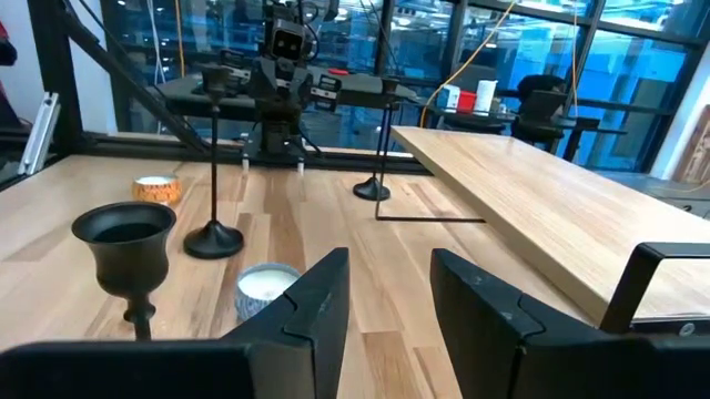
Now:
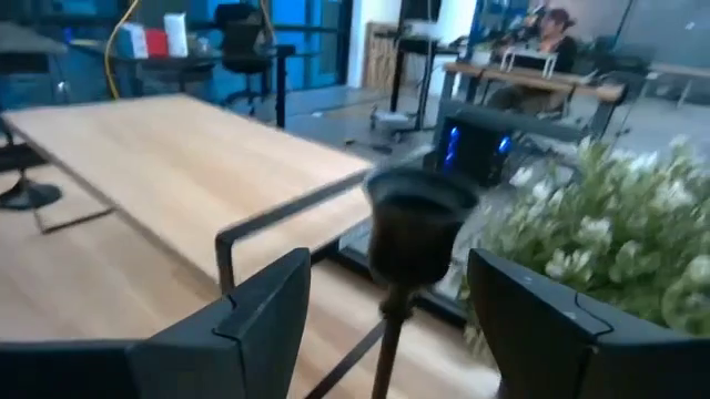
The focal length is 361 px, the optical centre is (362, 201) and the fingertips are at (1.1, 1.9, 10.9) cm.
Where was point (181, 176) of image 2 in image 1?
[533, 198]
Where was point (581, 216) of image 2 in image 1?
out of view
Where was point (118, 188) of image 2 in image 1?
[483, 194]
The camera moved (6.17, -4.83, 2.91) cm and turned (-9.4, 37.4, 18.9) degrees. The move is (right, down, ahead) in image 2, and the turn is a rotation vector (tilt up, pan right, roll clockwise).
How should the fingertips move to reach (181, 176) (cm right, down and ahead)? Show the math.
Match in image 1: (533, 198)
Lens distortion: small
With the camera's turn undone = (533, 198) rotated by (9.4, -37.4, -18.9) degrees = (270, 125)
Disparity in x = 270 - 181 = 89 px
Pixels from centre = 270 - 362 = -92 px
Depth = (focal length · move right - pixels from centre · move ahead) / disparity = (361 · 6.17 - (-92) · 2.91) / 89 = (2227.37 - (-267.72)) / 89 = 2495.09 / 89 = 28.0 cm
Right of the camera = (x - centre x) · depth / focal length = (181 - 362) · 28.0 / 361 = -14.0 cm
Down from the camera = (y - centre y) · depth / focal length = (176 - 201) · 28.0 / 361 = -1.9 cm
Offset = (right, down, depth) - fingertips = (-14.0, -1.9, 28.0) - (1.1, 1.9, 10.9) = (-15.1, -3.8, 17.1) cm
Is that point where the fingertips would close? no
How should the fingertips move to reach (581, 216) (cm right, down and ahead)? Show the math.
Match in image 1: out of view, so can't triangulate
Estimated depth ≈ 19.2 cm
Right of the camera ≈ 11.8 cm
Down from the camera ≈ 0.8 cm
Offset = (right, down, depth) - fingertips = (11.8, 0.8, 19.2) - (1.1, 1.9, 10.9) = (10.7, -1.1, 8.3) cm
Is that point where the fingertips would close? no
